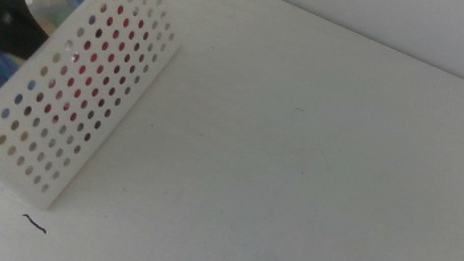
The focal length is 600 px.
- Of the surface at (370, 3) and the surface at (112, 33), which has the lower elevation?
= surface at (370, 3)
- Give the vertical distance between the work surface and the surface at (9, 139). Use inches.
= 4.2
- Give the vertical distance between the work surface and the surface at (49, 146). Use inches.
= 2.4
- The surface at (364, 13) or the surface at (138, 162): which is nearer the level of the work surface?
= surface at (138, 162)
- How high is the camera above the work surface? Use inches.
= 19.1
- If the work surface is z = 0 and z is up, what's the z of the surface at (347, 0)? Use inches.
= 1.2
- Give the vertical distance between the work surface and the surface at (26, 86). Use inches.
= 5.2
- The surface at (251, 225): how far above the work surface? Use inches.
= 0.0
